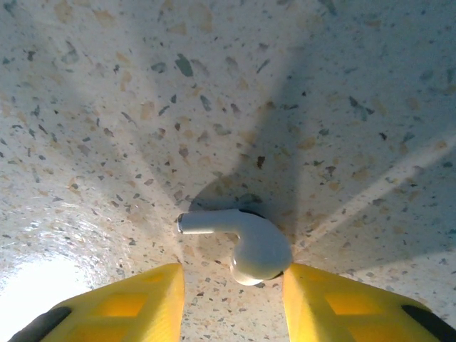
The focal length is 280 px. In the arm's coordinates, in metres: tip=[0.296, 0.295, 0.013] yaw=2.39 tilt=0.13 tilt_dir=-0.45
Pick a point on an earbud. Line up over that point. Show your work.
Earbud: at (261, 253)
Spot straight below the gripper: (233, 272)
Offset right in the picture ~ 0.009 m
Offset up in the picture ~ 0.018 m
Picture right, in the arm's axes = (cos(yaw), sin(yaw)) = (cos(2.39), sin(2.39)) = (-0.731, 0.683)
Picture up, in the arm's axes = (-sin(yaw), cos(yaw)) = (-0.683, -0.731)
Move = offset right * picture right + offset up * picture up = 0.009 * (-0.731, 0.683) + 0.018 * (-0.683, -0.731) = (-0.019, -0.007) m
New position = tip + move = (0.296, 0.295) + (-0.019, -0.007) = (0.277, 0.288) m
Distance to move = sqrt((-0.019)**2 + (-0.007)**2) = 0.02025 m
Lined up before the move (within 0.02 m)? 0.02025 >= 0.02, so no
